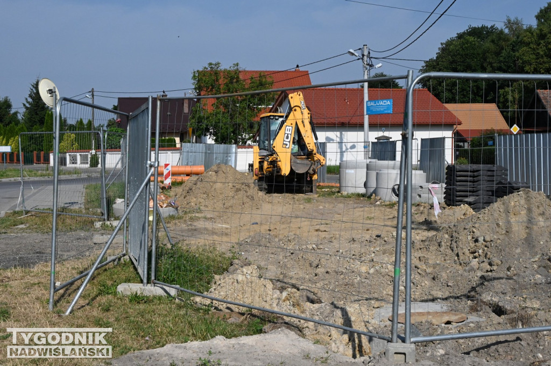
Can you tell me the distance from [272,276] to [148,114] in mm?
2488

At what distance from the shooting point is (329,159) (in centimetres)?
564

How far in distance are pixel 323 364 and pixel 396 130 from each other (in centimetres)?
295

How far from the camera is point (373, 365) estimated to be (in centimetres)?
367

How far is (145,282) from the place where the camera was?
566 cm

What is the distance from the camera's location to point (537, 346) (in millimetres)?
4129

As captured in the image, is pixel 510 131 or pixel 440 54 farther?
pixel 440 54

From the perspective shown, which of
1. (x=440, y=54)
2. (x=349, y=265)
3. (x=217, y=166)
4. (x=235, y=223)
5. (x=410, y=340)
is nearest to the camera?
(x=410, y=340)

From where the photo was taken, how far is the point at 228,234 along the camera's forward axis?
10039mm

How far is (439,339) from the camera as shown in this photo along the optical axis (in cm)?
384

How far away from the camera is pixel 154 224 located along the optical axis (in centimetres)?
557

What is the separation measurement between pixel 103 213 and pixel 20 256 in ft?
9.98

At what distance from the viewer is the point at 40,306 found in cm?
519

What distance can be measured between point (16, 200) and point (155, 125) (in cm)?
1297

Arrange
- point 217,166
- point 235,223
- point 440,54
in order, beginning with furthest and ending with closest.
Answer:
point 440,54 > point 217,166 > point 235,223

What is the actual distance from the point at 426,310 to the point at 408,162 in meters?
1.90

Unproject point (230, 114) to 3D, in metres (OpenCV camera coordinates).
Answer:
(-0.54, -0.82, 6.01)

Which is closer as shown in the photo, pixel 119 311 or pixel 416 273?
pixel 119 311

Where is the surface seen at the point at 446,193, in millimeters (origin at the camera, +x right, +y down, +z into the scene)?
(4763, 300, 14047)

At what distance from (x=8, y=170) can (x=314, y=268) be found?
100 ft

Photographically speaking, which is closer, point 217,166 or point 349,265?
point 349,265

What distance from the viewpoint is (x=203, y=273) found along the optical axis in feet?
20.0

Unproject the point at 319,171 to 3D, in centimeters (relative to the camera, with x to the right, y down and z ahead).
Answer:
(187, -48, 2127)
